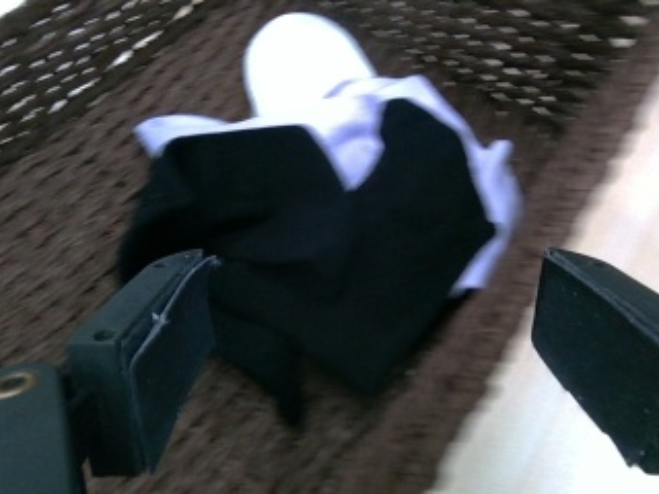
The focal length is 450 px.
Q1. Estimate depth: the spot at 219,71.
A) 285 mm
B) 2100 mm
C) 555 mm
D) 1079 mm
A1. A

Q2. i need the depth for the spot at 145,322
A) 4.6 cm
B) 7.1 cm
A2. B

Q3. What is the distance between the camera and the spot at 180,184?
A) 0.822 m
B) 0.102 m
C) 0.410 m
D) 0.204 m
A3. D

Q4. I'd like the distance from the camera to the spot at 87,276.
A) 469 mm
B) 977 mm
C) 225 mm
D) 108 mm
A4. C

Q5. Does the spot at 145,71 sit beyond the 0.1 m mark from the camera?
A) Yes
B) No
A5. A

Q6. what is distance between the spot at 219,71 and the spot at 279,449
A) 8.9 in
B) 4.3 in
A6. A

